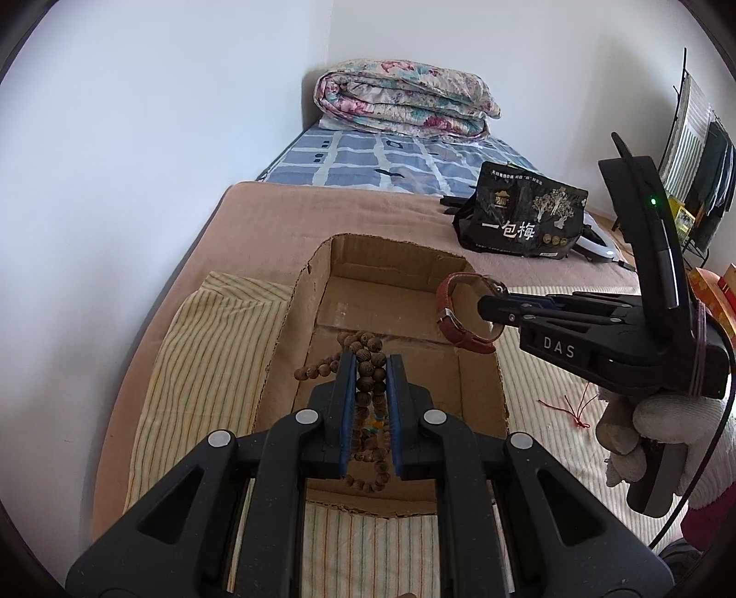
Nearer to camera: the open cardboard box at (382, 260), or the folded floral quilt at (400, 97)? The open cardboard box is closer.
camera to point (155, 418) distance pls 19.2 cm or so.
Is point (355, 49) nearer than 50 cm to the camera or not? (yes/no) no
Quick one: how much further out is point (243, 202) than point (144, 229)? About 19.4 cm.
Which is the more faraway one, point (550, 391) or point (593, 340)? Farther: point (550, 391)
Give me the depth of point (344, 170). The depth is 65.4 cm.
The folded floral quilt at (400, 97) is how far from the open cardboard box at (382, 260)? They're about 90.6 cm apart.
